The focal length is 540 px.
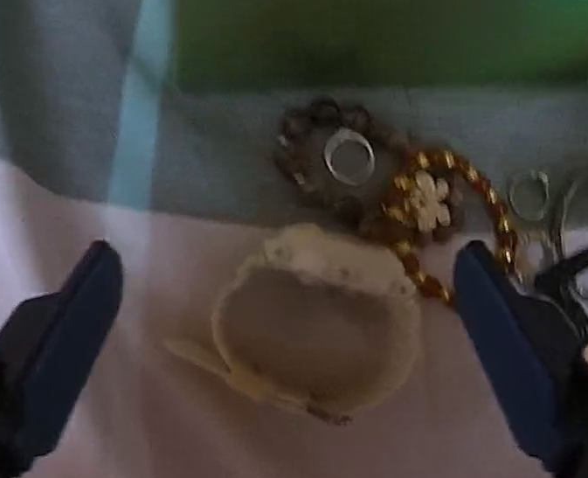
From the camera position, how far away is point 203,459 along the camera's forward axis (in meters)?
0.173

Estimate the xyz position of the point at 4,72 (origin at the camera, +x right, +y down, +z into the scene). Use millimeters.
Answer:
(-109, -57, 173)

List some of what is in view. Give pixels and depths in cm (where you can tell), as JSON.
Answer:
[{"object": "cream watch", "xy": [320, 328], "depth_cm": 18.8}, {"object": "green box", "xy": [460, 39], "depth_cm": 17.4}, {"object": "gold bead bracelet", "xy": [443, 214]}]

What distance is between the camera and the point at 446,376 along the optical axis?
19.1 cm

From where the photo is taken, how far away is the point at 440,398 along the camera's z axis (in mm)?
189

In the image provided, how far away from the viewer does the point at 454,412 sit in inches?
7.45

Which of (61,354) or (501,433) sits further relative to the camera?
(501,433)

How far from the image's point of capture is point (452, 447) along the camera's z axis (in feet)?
0.611

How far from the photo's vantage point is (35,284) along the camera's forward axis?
16.1cm

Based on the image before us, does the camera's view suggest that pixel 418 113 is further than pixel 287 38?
Yes

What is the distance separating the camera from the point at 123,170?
187 millimetres

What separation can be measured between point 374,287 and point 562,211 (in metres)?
0.105

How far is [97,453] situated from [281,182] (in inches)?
4.67

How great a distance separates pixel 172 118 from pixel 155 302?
2.69 inches

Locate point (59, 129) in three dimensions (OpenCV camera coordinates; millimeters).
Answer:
(-88, -38, 185)

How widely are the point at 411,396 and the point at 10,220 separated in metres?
0.151

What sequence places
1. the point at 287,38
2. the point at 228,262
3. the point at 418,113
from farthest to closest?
the point at 418,113 > the point at 228,262 > the point at 287,38

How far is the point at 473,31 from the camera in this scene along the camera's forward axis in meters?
0.169
